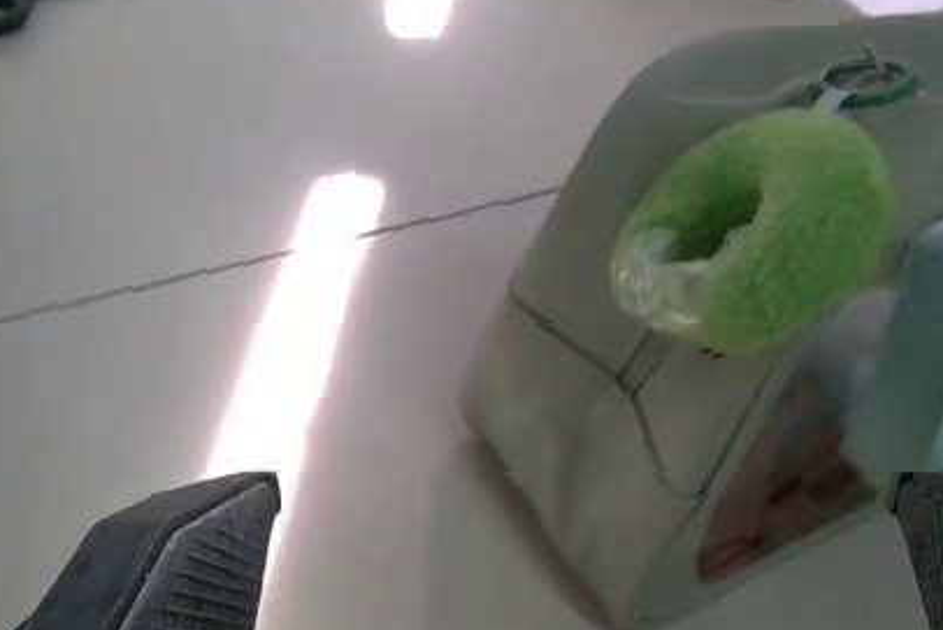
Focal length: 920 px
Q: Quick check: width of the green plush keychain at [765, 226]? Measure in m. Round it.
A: Close to 0.06 m.
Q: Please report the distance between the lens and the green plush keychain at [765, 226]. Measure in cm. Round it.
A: Close to 18 cm.
